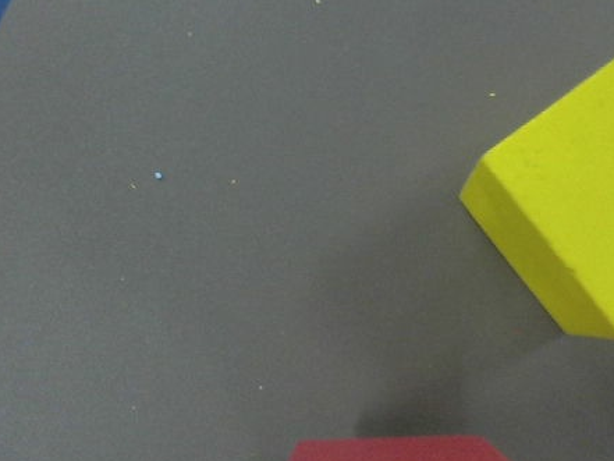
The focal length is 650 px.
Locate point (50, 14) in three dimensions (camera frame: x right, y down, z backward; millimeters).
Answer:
(-84, -71, -216)

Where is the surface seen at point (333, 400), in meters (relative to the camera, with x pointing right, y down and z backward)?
(0.008, 0.050, -0.190)

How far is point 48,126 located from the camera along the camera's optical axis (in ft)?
0.70

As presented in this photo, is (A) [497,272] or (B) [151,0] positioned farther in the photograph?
(B) [151,0]

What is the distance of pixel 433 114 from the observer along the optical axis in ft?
0.64

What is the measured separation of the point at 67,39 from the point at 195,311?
0.323ft

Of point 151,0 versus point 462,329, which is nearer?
point 462,329

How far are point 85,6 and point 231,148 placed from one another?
7.0 cm

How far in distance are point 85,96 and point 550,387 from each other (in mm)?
168

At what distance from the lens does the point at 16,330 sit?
0.21 metres

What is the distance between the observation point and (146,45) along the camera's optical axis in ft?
0.69

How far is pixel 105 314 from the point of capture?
20.2 centimetres

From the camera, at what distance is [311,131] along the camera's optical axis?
0.654 feet

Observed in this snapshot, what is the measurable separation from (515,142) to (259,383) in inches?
4.05

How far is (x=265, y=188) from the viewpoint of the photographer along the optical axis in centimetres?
19.9

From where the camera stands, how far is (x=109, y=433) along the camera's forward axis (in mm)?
198

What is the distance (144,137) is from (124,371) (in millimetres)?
72

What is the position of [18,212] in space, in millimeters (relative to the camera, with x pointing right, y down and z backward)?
(-91, -6, -210)

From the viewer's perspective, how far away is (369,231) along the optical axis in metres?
0.19

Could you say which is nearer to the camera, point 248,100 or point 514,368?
point 514,368

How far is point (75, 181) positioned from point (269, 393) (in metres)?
0.09
